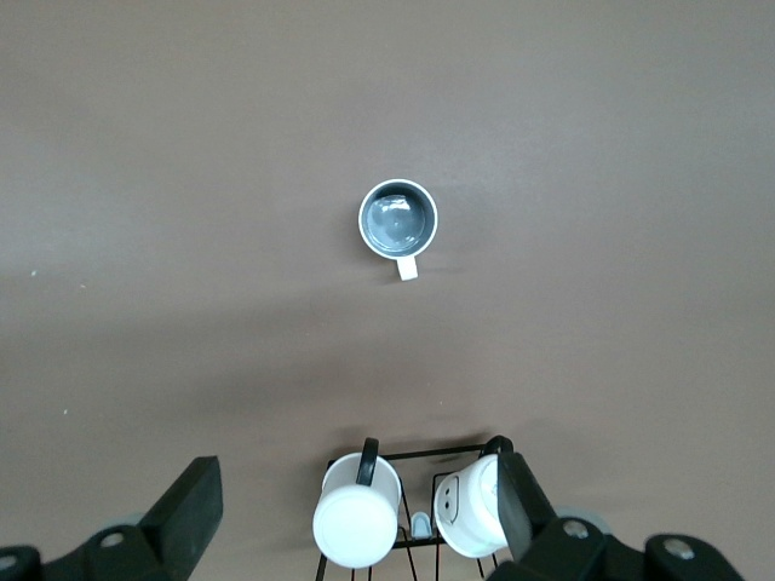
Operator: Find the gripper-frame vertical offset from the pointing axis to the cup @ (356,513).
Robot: down by 196mm
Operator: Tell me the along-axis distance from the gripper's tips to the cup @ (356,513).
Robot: 282mm
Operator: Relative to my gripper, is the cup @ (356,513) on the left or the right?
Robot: left
